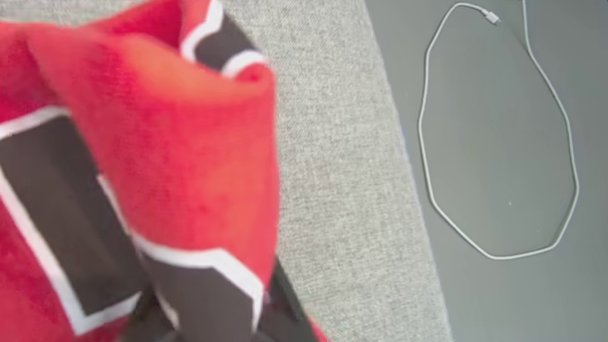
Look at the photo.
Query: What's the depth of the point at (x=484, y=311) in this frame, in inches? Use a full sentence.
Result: The camera is separated from the point at (x=484, y=311) by 34.0 inches.
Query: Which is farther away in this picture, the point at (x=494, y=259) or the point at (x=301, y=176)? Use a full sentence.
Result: Comparing the point at (x=494, y=259) with the point at (x=301, y=176), the object at greater depth is the point at (x=494, y=259).
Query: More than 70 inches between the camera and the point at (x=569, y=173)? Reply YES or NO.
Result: NO
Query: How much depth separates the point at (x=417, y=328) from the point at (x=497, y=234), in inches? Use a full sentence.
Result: The distance from the camera to the point at (x=497, y=234) exceeds that to the point at (x=417, y=328) by 28.4 inches.
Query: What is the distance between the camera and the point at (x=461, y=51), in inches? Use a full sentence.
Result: The distance from the camera to the point at (x=461, y=51) is 38.8 inches.
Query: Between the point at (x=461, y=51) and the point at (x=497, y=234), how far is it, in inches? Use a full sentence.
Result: The Euclidean distance from the point at (x=497, y=234) to the point at (x=461, y=51) measures 13.3 inches.
